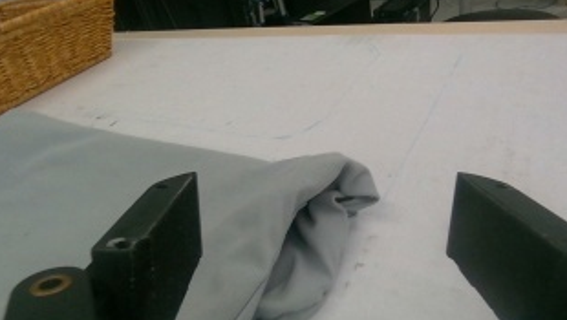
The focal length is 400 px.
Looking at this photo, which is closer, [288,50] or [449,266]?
[449,266]

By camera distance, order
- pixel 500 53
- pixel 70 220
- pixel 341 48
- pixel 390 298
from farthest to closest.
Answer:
pixel 341 48
pixel 500 53
pixel 70 220
pixel 390 298

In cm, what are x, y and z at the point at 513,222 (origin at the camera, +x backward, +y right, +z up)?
(-7.7, 4.5, -1.2)

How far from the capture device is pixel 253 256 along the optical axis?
0.159 metres

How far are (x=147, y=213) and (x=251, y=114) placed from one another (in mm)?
252

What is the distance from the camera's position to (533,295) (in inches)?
2.78

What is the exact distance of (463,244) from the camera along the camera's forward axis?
9.5 centimetres

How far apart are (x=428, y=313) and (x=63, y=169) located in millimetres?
272

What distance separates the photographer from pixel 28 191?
29.7cm

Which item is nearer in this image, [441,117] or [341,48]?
[441,117]

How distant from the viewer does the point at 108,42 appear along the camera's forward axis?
56.2cm

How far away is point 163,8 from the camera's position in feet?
4.743

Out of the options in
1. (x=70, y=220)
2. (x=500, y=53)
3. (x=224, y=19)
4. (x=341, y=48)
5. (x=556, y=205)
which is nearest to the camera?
(x=556, y=205)

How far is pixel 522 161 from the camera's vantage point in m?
0.211

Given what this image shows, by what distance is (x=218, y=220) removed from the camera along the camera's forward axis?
20.1 cm

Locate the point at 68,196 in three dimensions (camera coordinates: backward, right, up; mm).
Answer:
(-281, -152, -26)

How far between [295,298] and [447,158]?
0.126 meters

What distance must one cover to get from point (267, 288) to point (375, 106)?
17.5 centimetres

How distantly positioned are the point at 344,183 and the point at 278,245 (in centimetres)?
4.8

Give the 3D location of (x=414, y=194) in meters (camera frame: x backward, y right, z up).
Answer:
(-0.208, 0.069, -0.018)

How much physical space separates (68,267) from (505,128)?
24.4cm

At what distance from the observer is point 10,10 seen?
2.238 ft

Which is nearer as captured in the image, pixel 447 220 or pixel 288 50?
pixel 447 220
